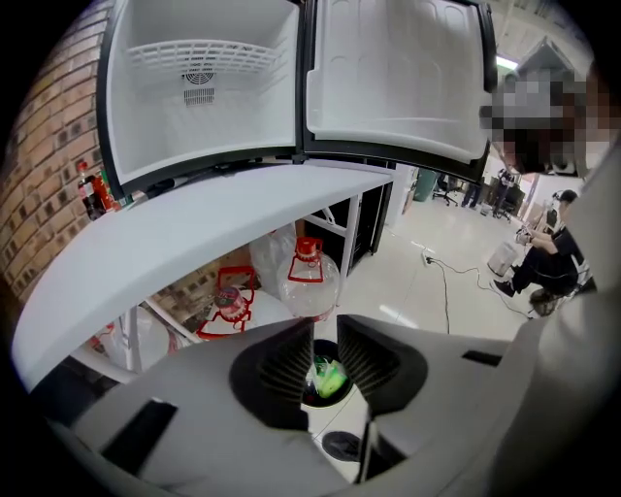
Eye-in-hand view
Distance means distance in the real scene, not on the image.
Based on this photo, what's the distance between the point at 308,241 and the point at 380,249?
The distance separating the point at 308,241 and the point at 380,249 is roughly 71 centimetres.

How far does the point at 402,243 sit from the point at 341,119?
In the real scene, the point at 341,119 and the point at 402,243 are separated by 104 centimetres, point to point.

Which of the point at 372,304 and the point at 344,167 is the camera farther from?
Depth comparison of the point at 372,304 and the point at 344,167: the farther is the point at 372,304.

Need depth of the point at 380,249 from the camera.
The camera sees the point at 380,249 at a depth of 99 centimetres.

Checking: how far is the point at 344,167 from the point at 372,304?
The actual distance between the point at 344,167 and the point at 372,304 is close to 64 centimetres.

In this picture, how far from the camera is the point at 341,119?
Seen from the camera, the point at 341,119 lies at a depth of 25 centimetres.

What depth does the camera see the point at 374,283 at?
The distance from the camera to the point at 374,283 is 77 centimetres.

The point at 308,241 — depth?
Along the camera's viewing axis, the point at 308,241 is 45 centimetres out.

